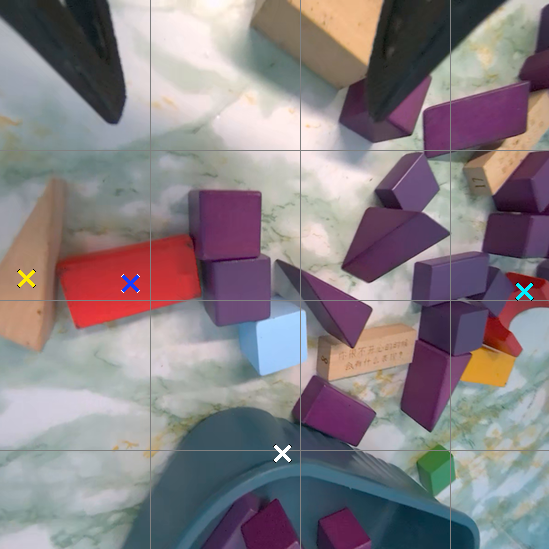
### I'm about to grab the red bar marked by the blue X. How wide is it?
3.1 cm

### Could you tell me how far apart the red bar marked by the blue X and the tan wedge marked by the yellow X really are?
4.0 cm

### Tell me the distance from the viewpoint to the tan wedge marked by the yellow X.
11.8 cm

